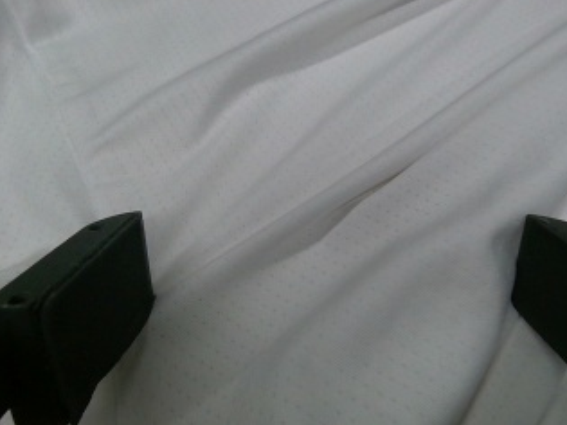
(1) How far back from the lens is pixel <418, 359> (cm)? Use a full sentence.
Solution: Relative to the camera, pixel <418, 359> sits at a depth of 9.6cm.
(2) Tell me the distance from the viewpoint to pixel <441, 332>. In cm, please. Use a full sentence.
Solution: The depth of pixel <441, 332> is 10.0cm.
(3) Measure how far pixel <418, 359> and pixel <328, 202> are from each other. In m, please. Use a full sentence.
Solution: Pixel <418, 359> and pixel <328, 202> sit about 0.051m from each other.
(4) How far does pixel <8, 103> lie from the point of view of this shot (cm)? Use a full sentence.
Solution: Pixel <8, 103> lies at roughly 14.7cm from the camera.
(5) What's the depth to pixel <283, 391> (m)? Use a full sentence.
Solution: From where the picture was taken, pixel <283, 391> is about 0.095m away.
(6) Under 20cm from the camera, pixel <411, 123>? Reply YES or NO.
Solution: YES.
